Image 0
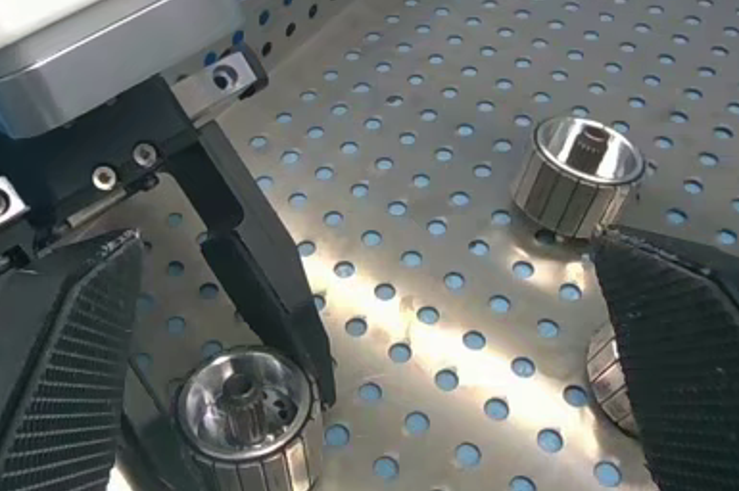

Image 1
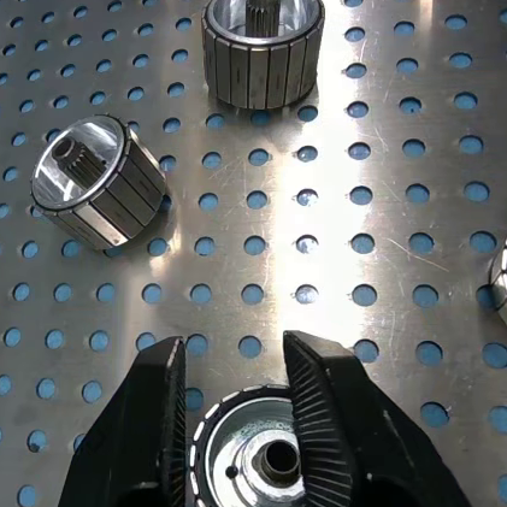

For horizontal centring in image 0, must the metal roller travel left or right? left
